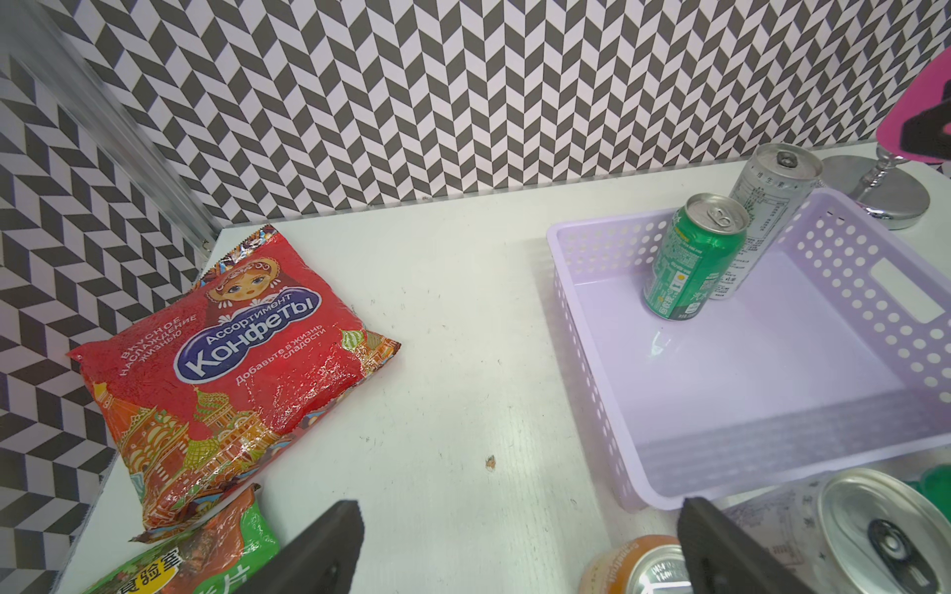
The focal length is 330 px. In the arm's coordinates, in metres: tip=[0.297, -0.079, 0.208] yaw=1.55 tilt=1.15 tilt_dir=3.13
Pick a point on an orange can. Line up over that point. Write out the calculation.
Orange can: pixel (645, 566)
Where the gripper would land: (510, 569)
Gap right in the picture ≈ 0.065 m
Gap up in the picture ≈ -0.006 m
Picture right, in the arm's axes = (cos(yaw), sin(yaw)) = (cos(1.55), sin(1.55)) = (0.021, 1.000)
Picture up, in the arm's axes = (-sin(yaw), cos(yaw)) = (-1.000, 0.021)
Move = gap right × picture right + gap up × picture up = 0.065 × (0.021, 1.000) + (-0.006) × (-1.000, 0.021) = (0.007, 0.065) m
Goal = tip + move = (0.297, -0.079) + (0.007, 0.065) = (0.304, -0.014) m
Length of the move = √(0.007² + 0.065²) = 0.065 m
Already lined up (within 0.02 m)? 0.065 ≥ 0.02, so no
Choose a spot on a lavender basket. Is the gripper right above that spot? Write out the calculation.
Lavender basket: pixel (800, 382)
Where the gripper would land: (510, 569)
Gap right in the picture ≈ 0.290 m
Gap up in the picture ≈ 0.143 m
Picture right, in the arm's axes = (cos(yaw), sin(yaw)) = (cos(1.55), sin(1.55)) = (0.021, 1.000)
Picture up, in the arm's axes = (-sin(yaw), cos(yaw)) = (-1.000, 0.021)
Move = gap right × picture right + gap up × picture up = 0.290 × (0.021, 1.000) + 0.143 × (-1.000, 0.021) = (-0.137, 0.293) m
Goal = tip + move = (0.297, -0.079) + (-0.137, 0.293) = (0.160, 0.214) m
Length of the move = √((-0.137)² + 0.293²) = 0.323 m
Lined up (within 0.02 m)? 0.323 ≥ 0.02, so no
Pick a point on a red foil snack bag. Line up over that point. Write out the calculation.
Red foil snack bag: pixel (223, 374)
Where the gripper would land: (510, 569)
Gap right in the picture ≈ -0.261 m
Gap up in the picture ≈ 0.134 m
Picture right, in the arm's axes = (cos(yaw), sin(yaw)) = (cos(1.55), sin(1.55)) = (0.021, 1.000)
Picture up, in the arm's axes = (-sin(yaw), cos(yaw)) = (-1.000, 0.021)
Move = gap right × picture right + gap up × picture up = -0.261 × (0.021, 1.000) + 0.134 × (-1.000, 0.021) = (-0.139, -0.258) m
Goal = tip + move = (0.297, -0.079) + (-0.139, -0.258) = (0.158, -0.337) m
Length of the move = √((-0.139)² + (-0.258)²) = 0.293 m
Already lined up (within 0.02 m)? 0.293 ≥ 0.02, so no
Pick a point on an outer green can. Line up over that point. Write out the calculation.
Outer green can: pixel (705, 238)
Where the gripper would land: (510, 569)
Gap right in the picture ≈ 0.173 m
Gap up in the picture ≈ 0.215 m
Picture right, in the arm's axes = (cos(yaw), sin(yaw)) = (cos(1.55), sin(1.55)) = (0.021, 1.000)
Picture up, in the arm's axes = (-sin(yaw), cos(yaw)) = (-1.000, 0.021)
Move = gap right × picture right + gap up × picture up = 0.173 × (0.021, 1.000) + 0.215 × (-1.000, 0.021) = (-0.211, 0.178) m
Goal = tip + move = (0.297, -0.079) + (-0.211, 0.178) = (0.086, 0.099) m
Length of the move = √((-0.211)² + 0.178²) = 0.276 m
Already lined up (within 0.02 m)? 0.276 ≥ 0.02, so no
